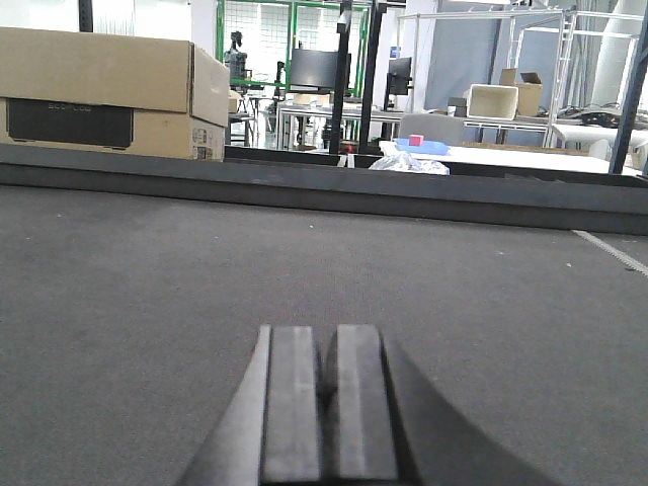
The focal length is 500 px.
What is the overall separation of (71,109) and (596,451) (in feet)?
3.18

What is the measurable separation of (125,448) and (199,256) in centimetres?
36.7

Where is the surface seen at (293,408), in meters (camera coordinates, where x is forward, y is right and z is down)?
(0.087, -0.006, 0.032)

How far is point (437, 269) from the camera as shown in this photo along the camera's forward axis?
0.69m

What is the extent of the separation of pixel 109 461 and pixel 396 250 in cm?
51.2

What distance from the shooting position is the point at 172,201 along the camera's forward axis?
0.94m

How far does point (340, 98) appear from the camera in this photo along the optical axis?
6.172 feet

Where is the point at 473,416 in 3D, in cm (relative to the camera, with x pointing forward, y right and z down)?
(39.3, 11.6, 14.8)

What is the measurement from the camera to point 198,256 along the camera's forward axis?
0.68 meters

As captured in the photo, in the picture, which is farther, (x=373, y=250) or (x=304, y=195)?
(x=304, y=195)

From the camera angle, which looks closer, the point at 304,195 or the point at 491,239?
the point at 491,239

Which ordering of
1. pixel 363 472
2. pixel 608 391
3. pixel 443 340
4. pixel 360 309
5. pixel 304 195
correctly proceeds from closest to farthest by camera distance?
pixel 363 472
pixel 608 391
pixel 443 340
pixel 360 309
pixel 304 195

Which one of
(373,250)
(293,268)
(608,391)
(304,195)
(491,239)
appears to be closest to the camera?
(608,391)

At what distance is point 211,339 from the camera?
47.1cm

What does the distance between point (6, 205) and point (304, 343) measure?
0.91 m

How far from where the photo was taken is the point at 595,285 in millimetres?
668

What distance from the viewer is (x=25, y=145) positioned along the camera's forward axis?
93.9cm

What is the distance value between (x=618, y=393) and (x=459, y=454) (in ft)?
1.43

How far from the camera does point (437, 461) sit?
7.1cm

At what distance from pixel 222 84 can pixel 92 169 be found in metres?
0.32

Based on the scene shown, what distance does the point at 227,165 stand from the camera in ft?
3.08

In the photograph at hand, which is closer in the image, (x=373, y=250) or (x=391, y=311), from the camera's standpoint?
(x=391, y=311)

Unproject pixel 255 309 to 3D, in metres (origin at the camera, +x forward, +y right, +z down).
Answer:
(0.540, -0.075, 0.089)
